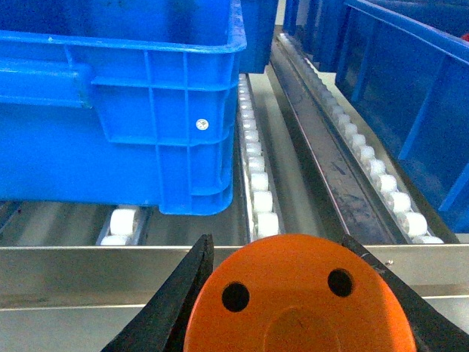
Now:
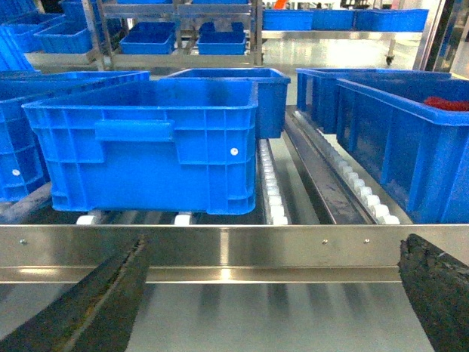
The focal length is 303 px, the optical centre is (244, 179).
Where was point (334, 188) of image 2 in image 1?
[344, 170]
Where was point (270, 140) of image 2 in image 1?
[251, 74]
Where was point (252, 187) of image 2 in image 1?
[229, 171]
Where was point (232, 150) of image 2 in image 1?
[200, 123]
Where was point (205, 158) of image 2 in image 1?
[153, 134]
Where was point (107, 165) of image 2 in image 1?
out of view
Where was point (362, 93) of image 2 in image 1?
[390, 24]
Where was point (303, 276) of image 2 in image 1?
hidden
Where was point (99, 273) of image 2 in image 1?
on the gripper
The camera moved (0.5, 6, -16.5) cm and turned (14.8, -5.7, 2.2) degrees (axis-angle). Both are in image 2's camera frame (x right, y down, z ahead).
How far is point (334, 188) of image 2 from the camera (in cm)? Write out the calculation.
Match in image 1: (344, 170)
Lens distortion: small
With the camera's turn undone = (344, 170) rotated by (-14.8, 5.7, -2.2) degrees = (383, 246)
Shift in y = 246 - 188 = 58 px
Pixels from centre = 246 - 179 = 67 px
Depth = (focal length * move down - pixels from centre * move ahead) / shift = (303 * 6 - 67 * (-16.5)) / 58 = (1818 - (-1105.5)) / 58 = 2923.5 / 58 = 50.4 cm
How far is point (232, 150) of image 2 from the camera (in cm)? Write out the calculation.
Match in image 1: (200, 123)
Lens distortion: small
With the camera's turn undone = (200, 123) rotated by (-14.8, 5.7, -2.2) degrees = (230, 203)
Shift in y = 203 - 150 = 53 px
Pixels from centre = 203 - 179 = 24 px
Depth = (focal length * move down - pixels from centre * move ahead) / shift = (303 * 6 - 24 * (-16.5)) / 53 = (1818 - (-396)) / 53 = 2214 / 53 = 41.8 cm
